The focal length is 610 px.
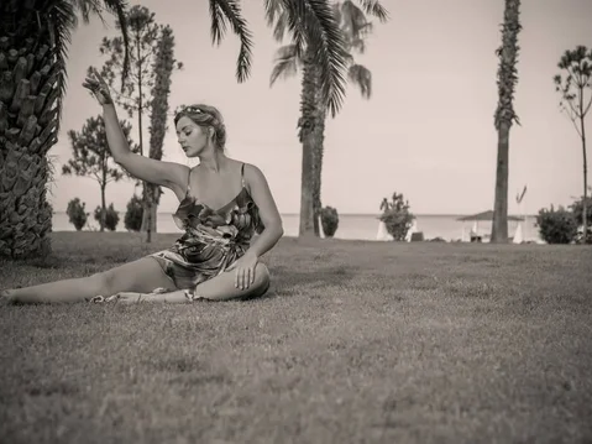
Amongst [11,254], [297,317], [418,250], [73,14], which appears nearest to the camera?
[297,317]

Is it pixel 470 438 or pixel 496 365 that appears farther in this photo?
pixel 496 365

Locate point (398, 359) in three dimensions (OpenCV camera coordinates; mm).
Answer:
(498, 665, 2976)

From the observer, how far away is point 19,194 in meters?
7.71

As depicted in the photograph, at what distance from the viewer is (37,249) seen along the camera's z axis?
26.2 ft

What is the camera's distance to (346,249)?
14080 mm

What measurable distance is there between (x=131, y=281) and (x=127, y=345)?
1.62 meters

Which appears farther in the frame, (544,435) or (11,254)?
(11,254)

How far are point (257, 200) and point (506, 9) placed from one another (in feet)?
69.8

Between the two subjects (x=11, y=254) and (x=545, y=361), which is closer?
(x=545, y=361)

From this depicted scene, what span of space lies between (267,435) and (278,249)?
1154cm

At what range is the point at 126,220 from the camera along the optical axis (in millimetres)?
32056

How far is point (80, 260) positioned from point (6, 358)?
617cm

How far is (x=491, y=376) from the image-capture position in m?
2.68

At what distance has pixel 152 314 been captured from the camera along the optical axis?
416 cm

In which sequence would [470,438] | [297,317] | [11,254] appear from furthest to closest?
1. [11,254]
2. [297,317]
3. [470,438]

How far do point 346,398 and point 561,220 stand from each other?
2686cm

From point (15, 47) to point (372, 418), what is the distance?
735 centimetres

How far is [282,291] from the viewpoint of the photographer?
19.1 feet

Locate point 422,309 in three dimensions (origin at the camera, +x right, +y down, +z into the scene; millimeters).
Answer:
(972, 677, 4730)

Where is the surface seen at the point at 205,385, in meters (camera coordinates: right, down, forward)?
(-0.36, 0.66, 2.48)

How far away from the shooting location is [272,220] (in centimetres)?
477

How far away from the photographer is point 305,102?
71.2 feet
